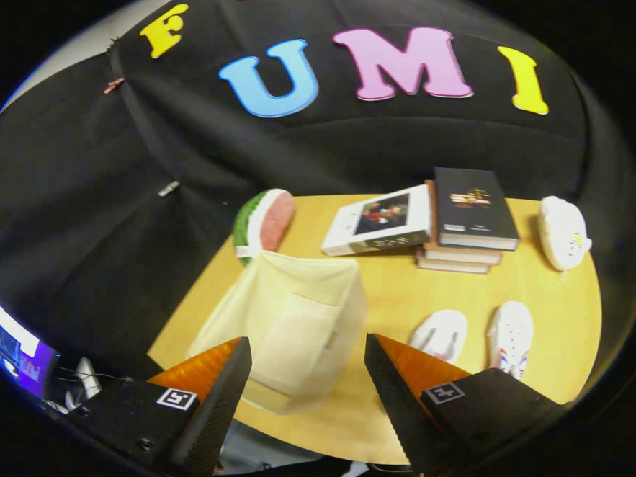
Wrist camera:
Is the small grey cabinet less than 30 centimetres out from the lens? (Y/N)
No small grey cabinet in view, so I can't say.
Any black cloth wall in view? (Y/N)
Y.
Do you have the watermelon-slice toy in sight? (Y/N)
Y.
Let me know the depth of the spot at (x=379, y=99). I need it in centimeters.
It's about 57.0 centimetres away.
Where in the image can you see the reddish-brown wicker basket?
I don't see the reddish-brown wicker basket anywhere in the frame.
